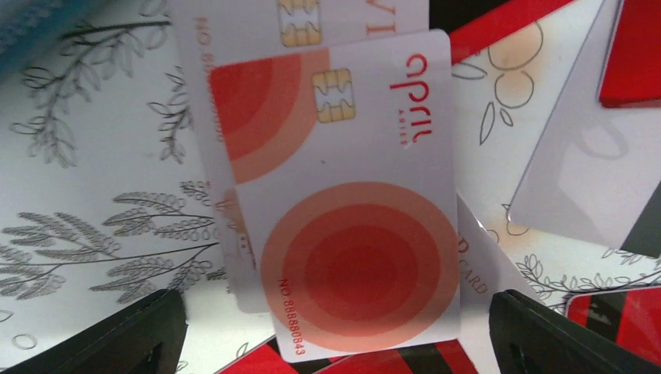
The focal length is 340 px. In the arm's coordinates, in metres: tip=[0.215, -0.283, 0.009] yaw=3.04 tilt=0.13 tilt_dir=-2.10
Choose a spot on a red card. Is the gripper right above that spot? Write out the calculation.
Red card: at (632, 77)
Spot straight below the gripper: (338, 305)
Offset right in the image ≈ 0.070 m
Offset up in the image ≈ 0.060 m
Image right, in the arm's axes = (cos(yaw), sin(yaw)) = (cos(3.04), sin(3.04)) = (-0.995, 0.101)
Image up, in the arm's axes = (-sin(yaw), cos(yaw)) = (-0.101, -0.995)
Move = offset right · image right + offset up · image up = 0.070 · (-0.995, 0.101) + 0.060 · (-0.101, -0.995) = (-0.076, -0.053) m
Goal = tip + move = (0.215, -0.283) + (-0.076, -0.053) = (0.139, -0.336) m
Distance to move = √((-0.076)² + (-0.053)²) = 0.093 m
Lined up (within 0.02 m)? 0.093 ≥ 0.02, so no
